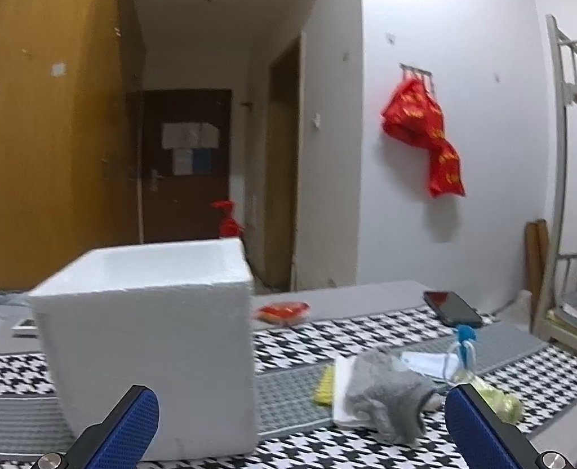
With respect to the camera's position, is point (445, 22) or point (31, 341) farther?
point (445, 22)

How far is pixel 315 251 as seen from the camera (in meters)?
2.089

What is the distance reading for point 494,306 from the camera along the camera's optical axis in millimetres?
1971

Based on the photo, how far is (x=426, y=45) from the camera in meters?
1.540

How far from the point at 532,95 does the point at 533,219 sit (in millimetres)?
892

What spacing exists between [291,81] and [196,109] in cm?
156.7

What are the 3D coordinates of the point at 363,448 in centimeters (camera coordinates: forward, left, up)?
(26.5, -6.7, -19.1)

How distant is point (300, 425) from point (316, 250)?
1.773 meters

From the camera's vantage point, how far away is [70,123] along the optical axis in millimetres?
1210

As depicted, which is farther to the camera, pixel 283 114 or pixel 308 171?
pixel 283 114

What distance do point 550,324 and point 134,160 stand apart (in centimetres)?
365.8

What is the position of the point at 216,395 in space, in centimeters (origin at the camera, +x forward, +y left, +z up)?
(24.1, 5.6, -12.1)

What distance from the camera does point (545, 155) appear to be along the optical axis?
76.94 inches

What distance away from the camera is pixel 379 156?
1548 millimetres

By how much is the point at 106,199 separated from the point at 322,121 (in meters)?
1.393

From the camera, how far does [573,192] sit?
1788 mm

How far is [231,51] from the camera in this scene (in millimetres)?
3704

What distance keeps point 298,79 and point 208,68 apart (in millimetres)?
1965

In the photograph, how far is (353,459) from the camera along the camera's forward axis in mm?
252

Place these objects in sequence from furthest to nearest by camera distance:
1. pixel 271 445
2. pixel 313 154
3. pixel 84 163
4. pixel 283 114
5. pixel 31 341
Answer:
pixel 283 114
pixel 313 154
pixel 84 163
pixel 31 341
pixel 271 445

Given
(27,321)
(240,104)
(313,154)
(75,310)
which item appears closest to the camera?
(75,310)

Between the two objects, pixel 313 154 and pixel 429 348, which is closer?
pixel 429 348

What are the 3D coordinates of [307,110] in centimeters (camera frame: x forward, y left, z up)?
(212.0, -11.7, 79.8)
